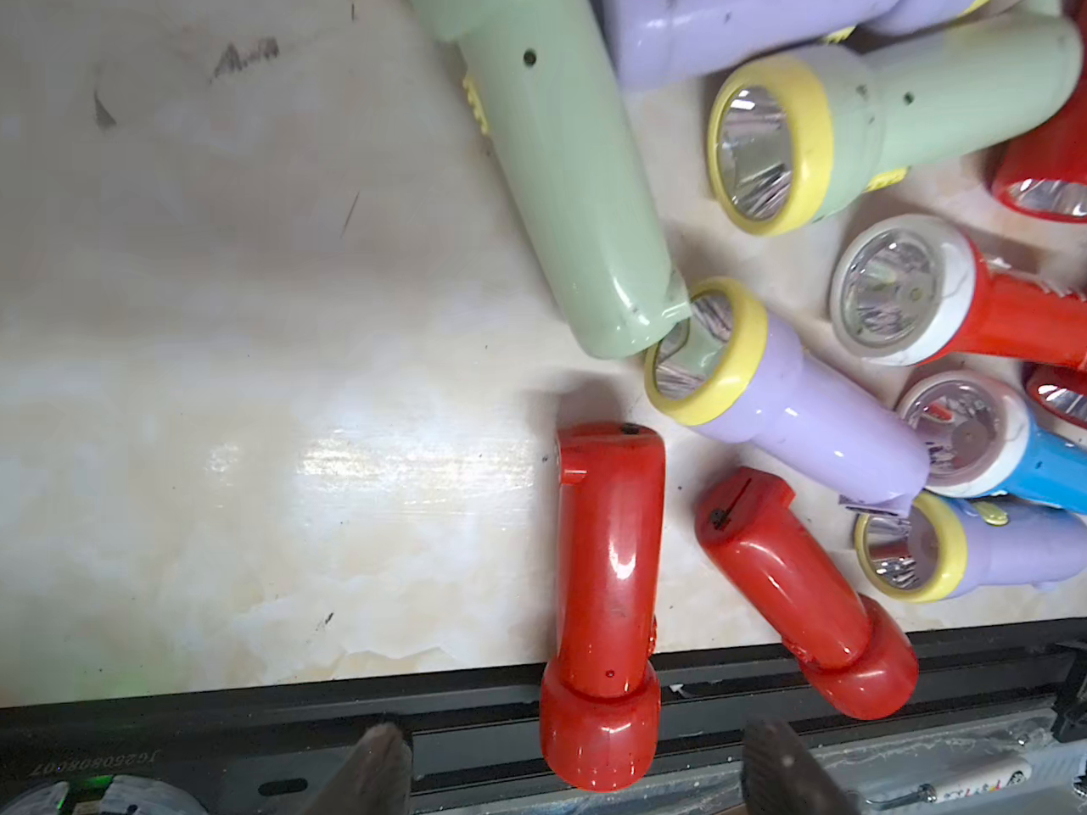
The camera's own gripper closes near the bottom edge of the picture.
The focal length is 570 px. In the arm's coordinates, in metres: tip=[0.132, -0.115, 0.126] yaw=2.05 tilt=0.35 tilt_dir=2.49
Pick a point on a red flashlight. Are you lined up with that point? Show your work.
Red flashlight: pixel (607, 552)
Where the gripper would land: (465, 488)
Gap right in the picture ≈ 0.040 m
Gap up in the picture ≈ -0.013 m
Picture right, in the arm's axes = (cos(yaw), sin(yaw)) = (cos(2.05), sin(2.05)) = (-0.461, 0.887)
Picture up, in the arm's axes = (-sin(yaw), cos(yaw)) = (-0.887, -0.461)
Move = gap right × picture right + gap up × picture up = 0.040 × (-0.461, 0.887) + (-0.013) × (-0.887, -0.461) = (-0.007, 0.041) m
Target = tip + move = (0.132, -0.115) + (-0.007, 0.041) = (0.125, -0.074) m
Distance to move = √((-0.007)² + 0.041²) = 0.042 m
Lined up (within 0.02 m)? 0.042 ≥ 0.02, so no
